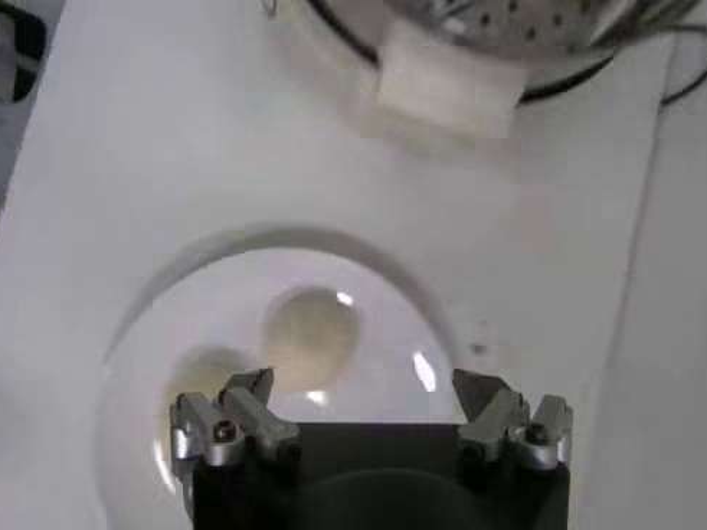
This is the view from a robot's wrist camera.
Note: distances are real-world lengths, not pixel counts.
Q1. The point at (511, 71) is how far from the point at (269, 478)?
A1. 24.2 cm.

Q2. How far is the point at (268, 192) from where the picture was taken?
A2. 43.5 cm.

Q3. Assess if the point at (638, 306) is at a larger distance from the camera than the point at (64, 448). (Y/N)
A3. Y.

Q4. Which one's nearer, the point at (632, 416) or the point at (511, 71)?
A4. The point at (511, 71).

